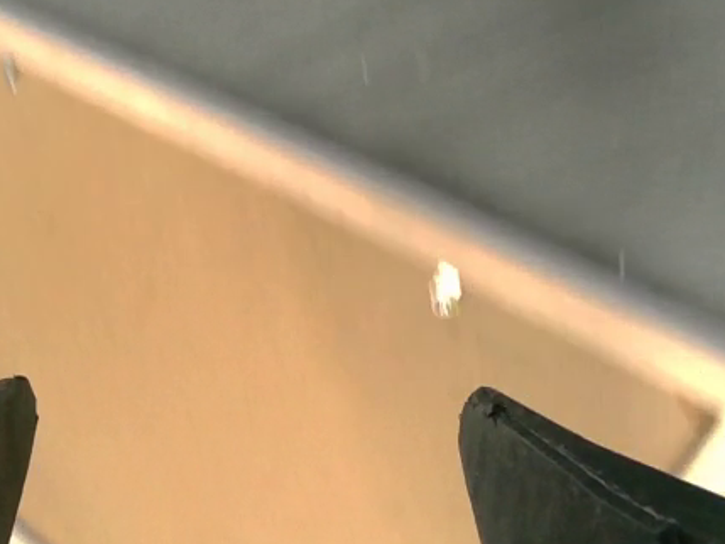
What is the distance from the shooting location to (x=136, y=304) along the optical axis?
35.0 centimetres

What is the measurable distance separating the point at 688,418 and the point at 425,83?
137 mm

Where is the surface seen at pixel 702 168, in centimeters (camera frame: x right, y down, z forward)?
(9.5, -2.9, 22.4)

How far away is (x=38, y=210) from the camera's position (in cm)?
36.5

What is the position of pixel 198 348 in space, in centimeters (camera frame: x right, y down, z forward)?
(-7.8, 3.6, 33.8)

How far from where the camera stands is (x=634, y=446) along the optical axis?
0.256 m

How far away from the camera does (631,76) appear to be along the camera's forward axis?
225 mm

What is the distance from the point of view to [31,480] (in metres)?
0.446

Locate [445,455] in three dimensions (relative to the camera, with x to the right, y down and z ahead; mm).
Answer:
(32, 72, 292)

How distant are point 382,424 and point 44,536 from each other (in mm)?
294

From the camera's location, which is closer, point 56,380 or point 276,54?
point 276,54

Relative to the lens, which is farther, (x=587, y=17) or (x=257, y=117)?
(x=257, y=117)

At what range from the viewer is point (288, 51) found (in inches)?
10.73

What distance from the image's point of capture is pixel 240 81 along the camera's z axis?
28.5 cm

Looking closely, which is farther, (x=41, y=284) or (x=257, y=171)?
(x=41, y=284)

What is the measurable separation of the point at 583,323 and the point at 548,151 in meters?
0.058

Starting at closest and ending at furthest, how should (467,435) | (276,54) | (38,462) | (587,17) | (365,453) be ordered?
(467,435) → (587,17) → (276,54) → (365,453) → (38,462)

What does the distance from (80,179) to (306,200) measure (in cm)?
12.9

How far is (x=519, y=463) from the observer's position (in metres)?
0.118

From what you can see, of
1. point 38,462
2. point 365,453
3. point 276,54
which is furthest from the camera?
point 38,462

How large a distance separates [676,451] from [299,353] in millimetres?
144

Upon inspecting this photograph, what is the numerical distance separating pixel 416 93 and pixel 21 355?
29.0cm

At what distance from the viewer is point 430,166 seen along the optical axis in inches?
10.26
